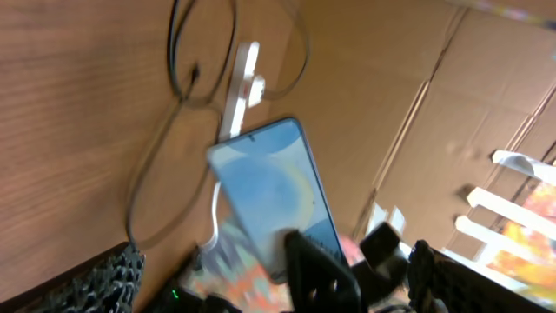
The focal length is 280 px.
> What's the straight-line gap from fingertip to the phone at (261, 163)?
14.0 centimetres
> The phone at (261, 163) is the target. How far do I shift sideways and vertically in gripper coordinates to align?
1.3 centimetres left / 3.5 centimetres down
